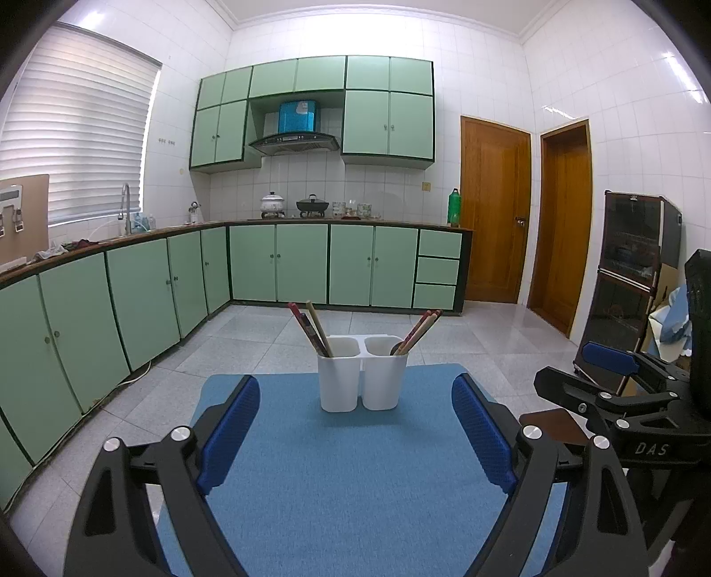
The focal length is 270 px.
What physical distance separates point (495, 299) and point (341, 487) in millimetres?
3007

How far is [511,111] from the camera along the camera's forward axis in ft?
6.86

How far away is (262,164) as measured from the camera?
8.166ft

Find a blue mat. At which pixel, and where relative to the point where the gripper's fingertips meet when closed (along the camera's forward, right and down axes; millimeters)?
[346,471], offset (203, -11, 208)

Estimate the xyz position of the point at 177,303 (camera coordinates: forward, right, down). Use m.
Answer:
(1.541, -1.178, 0.014)

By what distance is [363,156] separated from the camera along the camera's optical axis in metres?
2.10

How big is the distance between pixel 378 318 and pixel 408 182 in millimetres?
1379

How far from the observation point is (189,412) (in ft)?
3.37

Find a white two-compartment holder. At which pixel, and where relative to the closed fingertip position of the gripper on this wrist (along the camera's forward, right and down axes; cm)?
[360,377], offset (34.2, 1.1, 10.0)

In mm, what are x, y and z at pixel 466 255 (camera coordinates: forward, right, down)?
(2153, 946, -389)

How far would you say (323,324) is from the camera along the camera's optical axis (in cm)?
209.4

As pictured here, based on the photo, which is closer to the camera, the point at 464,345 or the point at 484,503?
the point at 484,503

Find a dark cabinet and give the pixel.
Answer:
(630, 266)

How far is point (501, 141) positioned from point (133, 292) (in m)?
3.42

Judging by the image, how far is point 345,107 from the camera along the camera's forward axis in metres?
1.90

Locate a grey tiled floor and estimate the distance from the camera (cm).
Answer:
[248,338], 179.5 cm

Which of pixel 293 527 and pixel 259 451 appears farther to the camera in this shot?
pixel 259 451

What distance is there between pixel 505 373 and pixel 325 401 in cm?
142.6

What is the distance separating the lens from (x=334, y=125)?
2.33 meters

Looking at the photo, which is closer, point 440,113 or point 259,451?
point 259,451

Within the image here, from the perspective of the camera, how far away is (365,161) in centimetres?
230.5
